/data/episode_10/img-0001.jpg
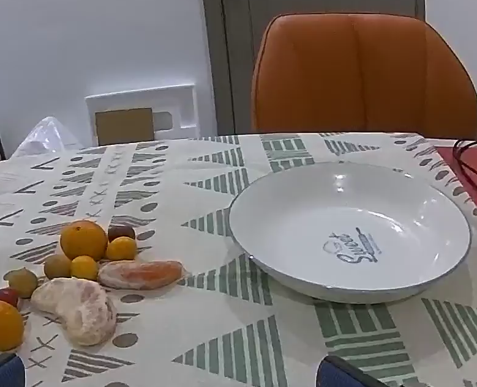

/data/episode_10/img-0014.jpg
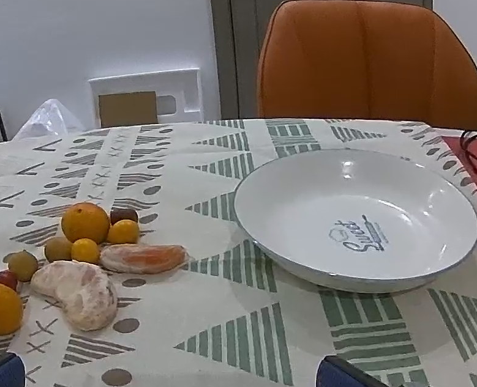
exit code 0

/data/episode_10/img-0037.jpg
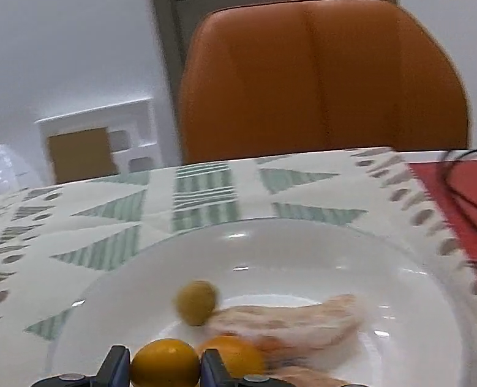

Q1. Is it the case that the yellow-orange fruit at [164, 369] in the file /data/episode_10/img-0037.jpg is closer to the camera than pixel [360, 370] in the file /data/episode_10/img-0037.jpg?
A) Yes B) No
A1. A) Yes

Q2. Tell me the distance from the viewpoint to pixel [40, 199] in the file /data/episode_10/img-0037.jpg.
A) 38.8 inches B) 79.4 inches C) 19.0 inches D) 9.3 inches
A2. C) 19.0 inches

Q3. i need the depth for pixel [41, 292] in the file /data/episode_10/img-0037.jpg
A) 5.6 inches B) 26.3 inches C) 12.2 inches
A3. C) 12.2 inches

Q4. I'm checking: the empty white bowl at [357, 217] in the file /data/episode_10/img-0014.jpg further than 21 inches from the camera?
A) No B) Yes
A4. A) No

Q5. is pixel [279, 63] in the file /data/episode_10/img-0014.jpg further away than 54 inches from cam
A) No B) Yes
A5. A) No

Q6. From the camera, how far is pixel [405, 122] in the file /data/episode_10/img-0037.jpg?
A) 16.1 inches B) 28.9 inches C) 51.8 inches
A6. B) 28.9 inches

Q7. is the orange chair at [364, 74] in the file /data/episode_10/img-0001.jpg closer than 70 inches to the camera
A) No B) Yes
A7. B) Yes

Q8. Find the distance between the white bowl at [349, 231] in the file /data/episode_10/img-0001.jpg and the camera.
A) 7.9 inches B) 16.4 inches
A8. B) 16.4 inches

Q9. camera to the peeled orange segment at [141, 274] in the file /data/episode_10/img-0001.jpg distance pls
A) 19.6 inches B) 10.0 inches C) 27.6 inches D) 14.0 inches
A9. D) 14.0 inches

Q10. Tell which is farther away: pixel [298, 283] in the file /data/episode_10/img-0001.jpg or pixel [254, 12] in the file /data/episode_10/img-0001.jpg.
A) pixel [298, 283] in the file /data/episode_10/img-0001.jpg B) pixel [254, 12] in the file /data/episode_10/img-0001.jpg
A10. B) pixel [254, 12] in the file /data/episode_10/img-0001.jpg

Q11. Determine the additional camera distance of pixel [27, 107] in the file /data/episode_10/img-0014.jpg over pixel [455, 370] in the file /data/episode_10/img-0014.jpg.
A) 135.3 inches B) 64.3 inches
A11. B) 64.3 inches

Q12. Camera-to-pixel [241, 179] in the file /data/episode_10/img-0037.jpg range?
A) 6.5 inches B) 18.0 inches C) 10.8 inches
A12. B) 18.0 inches

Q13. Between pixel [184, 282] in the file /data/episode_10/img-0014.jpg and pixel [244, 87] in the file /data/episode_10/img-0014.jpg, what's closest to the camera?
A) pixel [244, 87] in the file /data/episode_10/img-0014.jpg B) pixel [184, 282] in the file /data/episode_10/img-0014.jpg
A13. B) pixel [184, 282] in the file /data/episode_10/img-0014.jpg

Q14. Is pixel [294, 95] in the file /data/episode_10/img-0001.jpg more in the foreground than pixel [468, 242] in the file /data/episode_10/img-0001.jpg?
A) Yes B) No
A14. B) No

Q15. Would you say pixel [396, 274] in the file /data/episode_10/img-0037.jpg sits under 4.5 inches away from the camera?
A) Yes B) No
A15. B) No

